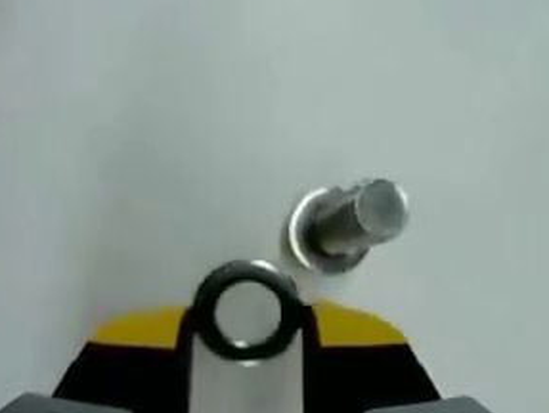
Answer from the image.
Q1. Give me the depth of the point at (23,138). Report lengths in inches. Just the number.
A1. 6.7

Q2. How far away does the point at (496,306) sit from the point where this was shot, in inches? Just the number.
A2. 7.3

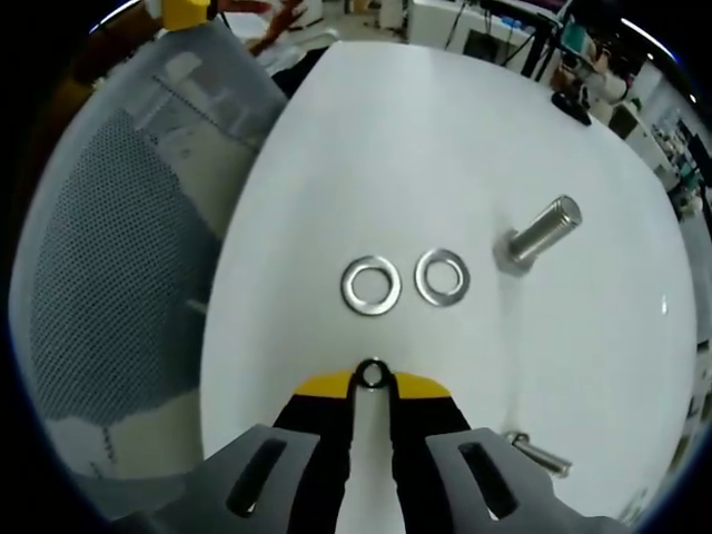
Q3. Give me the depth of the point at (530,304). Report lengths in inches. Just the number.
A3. 5.2

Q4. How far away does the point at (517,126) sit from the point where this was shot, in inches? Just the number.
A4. 7.7

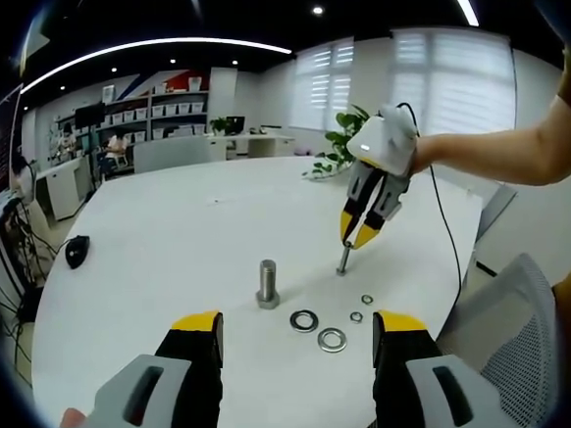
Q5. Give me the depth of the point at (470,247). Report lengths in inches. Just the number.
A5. 17.3

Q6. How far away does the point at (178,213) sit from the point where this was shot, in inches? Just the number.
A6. 19.4

